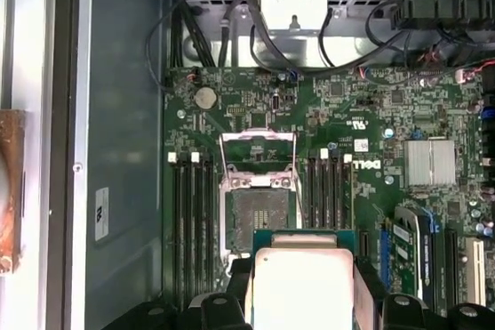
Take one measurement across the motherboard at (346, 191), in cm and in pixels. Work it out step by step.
Actual span ≈ 30.5 cm
Edges: (163, 191), (491, 191)
Apparent span = 491 - 163 = 328 px
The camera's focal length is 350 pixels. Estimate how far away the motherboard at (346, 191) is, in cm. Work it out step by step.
Distance = focal length * actual span / apparent span = 350 * 30.5 / 328 = 32.5 cm
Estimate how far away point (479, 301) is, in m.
0.315
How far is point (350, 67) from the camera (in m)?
0.326
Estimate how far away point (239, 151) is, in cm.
32.9
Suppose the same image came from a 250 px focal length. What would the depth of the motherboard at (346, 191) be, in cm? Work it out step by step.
Distance = focal length * actual span / apparent span = 250 * 30.5 / 328 = 23.2 cm
